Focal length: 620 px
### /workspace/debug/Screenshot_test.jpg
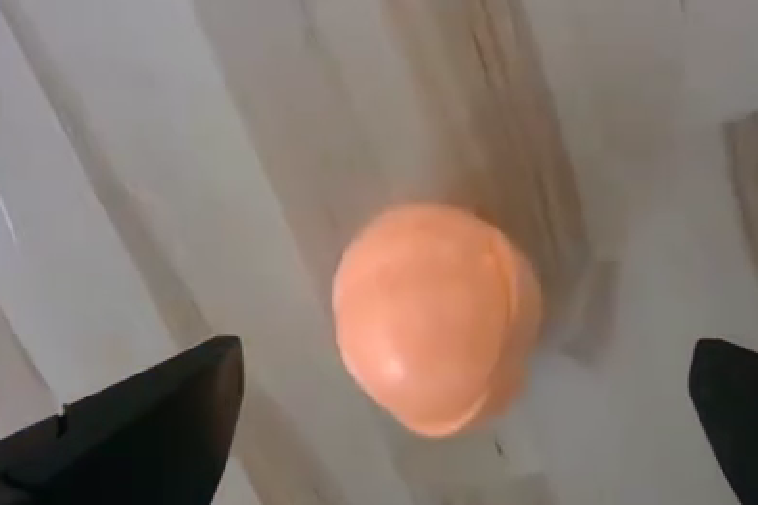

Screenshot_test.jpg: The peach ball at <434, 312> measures 5.9 cm across.
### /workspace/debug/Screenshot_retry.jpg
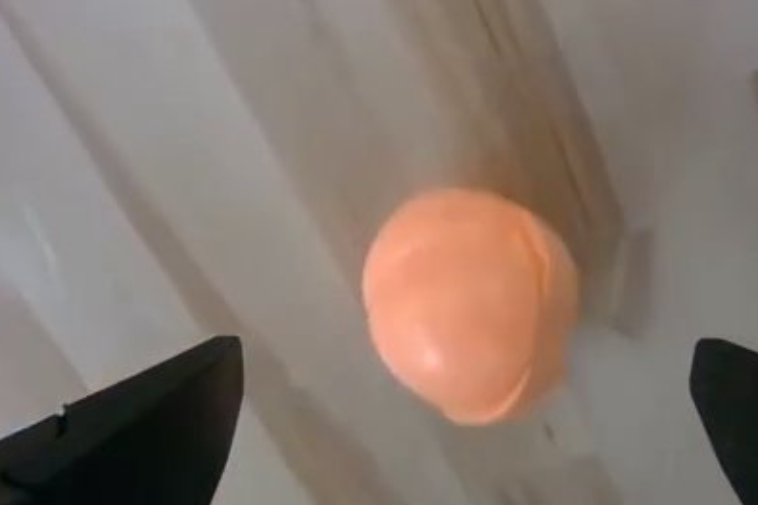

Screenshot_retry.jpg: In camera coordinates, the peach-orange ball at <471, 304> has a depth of 14.4 cm.
